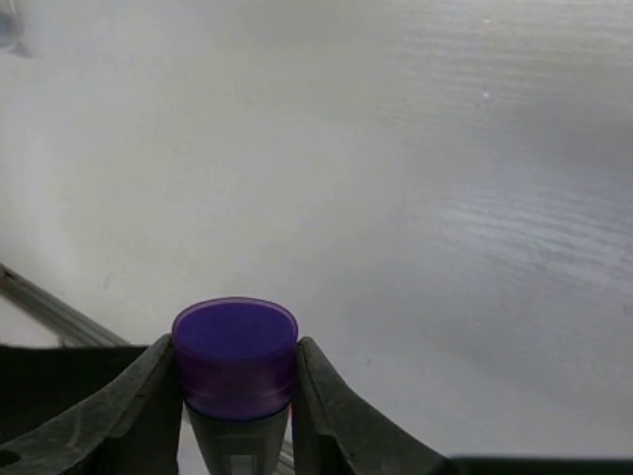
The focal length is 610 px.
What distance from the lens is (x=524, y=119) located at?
10.05 inches

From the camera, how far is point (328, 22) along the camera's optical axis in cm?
29.7

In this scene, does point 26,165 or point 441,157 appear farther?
point 26,165

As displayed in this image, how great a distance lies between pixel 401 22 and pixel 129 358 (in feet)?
0.62

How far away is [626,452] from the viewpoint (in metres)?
0.28

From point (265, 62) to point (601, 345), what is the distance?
0.707 feet

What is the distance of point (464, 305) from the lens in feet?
1.00

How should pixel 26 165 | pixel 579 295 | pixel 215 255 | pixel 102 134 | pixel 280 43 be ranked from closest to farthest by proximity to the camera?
pixel 579 295 → pixel 280 43 → pixel 215 255 → pixel 102 134 → pixel 26 165

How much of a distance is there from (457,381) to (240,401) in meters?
0.22

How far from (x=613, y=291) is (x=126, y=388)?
219 mm

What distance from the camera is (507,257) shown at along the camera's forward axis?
282 millimetres

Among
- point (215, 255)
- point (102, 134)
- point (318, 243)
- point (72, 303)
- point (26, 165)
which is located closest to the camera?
point (318, 243)

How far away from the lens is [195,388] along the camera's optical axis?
0.13 metres

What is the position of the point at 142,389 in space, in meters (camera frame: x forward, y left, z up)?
(0.102, 0.030, -0.027)

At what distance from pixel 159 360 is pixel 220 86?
0.875ft

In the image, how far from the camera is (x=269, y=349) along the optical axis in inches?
4.74

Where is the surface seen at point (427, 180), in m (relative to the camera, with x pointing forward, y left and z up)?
(0.294, -0.052, 0.027)

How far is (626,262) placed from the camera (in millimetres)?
250

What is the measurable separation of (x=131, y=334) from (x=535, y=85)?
43.0cm

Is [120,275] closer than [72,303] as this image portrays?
Yes

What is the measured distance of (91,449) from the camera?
0.246 ft

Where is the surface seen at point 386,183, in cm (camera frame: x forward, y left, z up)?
(31.0, -3.4, 2.7)

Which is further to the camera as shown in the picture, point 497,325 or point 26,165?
point 26,165
